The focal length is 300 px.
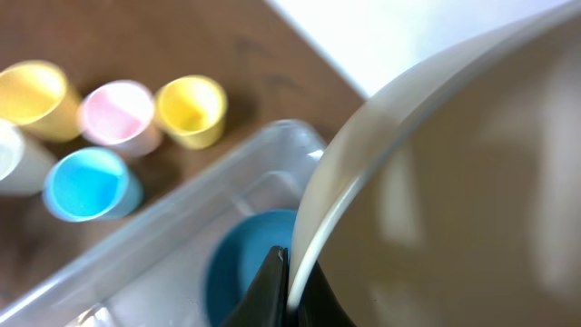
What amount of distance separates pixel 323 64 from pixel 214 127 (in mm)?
217

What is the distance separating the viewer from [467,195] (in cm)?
13.5

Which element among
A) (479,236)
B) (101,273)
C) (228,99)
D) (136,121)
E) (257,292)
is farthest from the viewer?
(228,99)

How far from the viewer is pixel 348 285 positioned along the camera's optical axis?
0.125 metres

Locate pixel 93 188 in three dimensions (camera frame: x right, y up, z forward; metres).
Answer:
(-0.229, -0.031, 0.345)

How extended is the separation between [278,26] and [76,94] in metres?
0.325

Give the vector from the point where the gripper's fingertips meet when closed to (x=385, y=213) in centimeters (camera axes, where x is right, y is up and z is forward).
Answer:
(4.4, 1.2, 3.7)

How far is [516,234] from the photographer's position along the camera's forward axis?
0.142 metres

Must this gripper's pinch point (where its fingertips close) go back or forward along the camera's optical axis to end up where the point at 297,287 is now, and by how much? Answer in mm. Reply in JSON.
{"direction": "back", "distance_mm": 31}

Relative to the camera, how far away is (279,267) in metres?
0.076

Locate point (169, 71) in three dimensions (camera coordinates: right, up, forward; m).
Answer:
(-0.182, 0.140, 0.451)

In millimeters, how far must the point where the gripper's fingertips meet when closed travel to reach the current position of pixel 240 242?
229

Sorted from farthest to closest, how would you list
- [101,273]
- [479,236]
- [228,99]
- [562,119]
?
[228,99], [101,273], [479,236], [562,119]

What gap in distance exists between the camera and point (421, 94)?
0.214 feet

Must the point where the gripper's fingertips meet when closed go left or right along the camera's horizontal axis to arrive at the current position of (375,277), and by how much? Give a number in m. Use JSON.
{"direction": "right", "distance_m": 0.040}

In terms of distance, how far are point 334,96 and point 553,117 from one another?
0.357 metres

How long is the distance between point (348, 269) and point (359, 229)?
0.057ft

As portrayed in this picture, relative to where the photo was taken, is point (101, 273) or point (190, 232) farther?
point (190, 232)

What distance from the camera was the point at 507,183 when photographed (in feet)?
0.443

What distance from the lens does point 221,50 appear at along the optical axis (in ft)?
1.541

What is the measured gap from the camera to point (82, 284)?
27.4 cm

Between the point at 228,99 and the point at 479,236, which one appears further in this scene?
the point at 228,99

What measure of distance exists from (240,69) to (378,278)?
0.402m

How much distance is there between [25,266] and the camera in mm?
357

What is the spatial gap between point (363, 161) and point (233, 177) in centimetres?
25.9

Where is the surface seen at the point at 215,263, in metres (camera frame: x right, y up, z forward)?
(-0.074, -0.104, 0.300)
